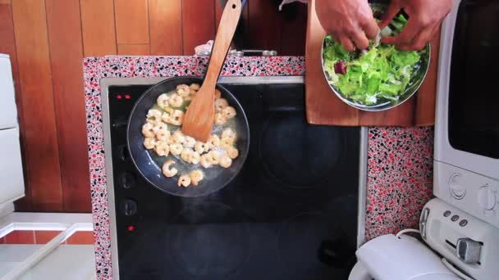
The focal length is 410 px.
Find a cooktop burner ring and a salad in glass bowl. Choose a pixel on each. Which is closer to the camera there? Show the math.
Cooktop burner ring: pixel (299, 151), depth ~ 83.6 cm
Salad in glass bowl: pixel (375, 70), depth ~ 74.3 cm
Comparison: 74.3 < 83.6
Closer to the camera: salad in glass bowl
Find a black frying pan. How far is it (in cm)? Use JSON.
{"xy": [154, 168], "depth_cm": 81.1}
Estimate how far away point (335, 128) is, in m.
0.827
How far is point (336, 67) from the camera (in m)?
0.752
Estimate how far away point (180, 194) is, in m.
0.818
